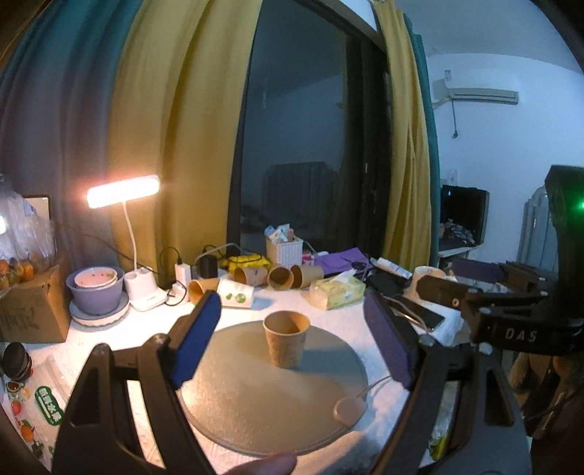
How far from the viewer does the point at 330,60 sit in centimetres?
97.8

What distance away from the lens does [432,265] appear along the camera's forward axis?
107.9 centimetres

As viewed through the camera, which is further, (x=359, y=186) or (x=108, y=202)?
(x=359, y=186)

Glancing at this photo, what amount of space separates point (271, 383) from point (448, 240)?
1569 millimetres

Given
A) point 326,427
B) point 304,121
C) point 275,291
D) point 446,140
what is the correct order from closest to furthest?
point 326,427 < point 275,291 < point 304,121 < point 446,140

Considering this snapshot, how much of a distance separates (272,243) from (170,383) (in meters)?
0.644

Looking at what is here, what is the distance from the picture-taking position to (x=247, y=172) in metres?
0.754

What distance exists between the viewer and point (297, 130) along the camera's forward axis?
0.915 m

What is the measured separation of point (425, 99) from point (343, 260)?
118.8cm

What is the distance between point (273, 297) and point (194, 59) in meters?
0.691

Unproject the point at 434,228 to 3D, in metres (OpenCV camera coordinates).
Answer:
(0.821, -0.045, 1.080)

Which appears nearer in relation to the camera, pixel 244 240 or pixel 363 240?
pixel 244 240

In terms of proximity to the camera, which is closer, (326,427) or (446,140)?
(326,427)

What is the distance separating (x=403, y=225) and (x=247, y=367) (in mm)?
1104

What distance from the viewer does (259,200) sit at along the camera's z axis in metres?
0.826

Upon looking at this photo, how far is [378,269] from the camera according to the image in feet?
2.254

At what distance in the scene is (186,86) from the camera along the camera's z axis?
17.41 inches

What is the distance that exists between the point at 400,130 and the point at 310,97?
528 millimetres

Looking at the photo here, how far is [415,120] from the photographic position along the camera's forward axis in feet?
3.452

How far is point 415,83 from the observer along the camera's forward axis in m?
0.994

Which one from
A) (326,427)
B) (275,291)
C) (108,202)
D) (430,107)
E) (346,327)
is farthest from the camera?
(430,107)

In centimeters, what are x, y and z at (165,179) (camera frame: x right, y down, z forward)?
(-32.7, -14.9, 50.8)

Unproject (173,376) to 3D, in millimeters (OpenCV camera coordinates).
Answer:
(-42, 51, 61)
